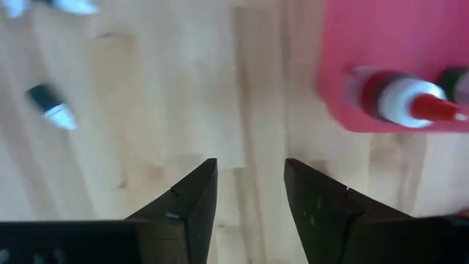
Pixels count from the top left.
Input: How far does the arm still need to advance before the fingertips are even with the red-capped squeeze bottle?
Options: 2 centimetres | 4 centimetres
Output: 4 centimetres
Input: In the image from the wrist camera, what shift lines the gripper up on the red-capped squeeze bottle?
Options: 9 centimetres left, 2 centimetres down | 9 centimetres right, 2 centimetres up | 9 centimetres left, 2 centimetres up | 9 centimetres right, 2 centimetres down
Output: 9 centimetres right, 2 centimetres up
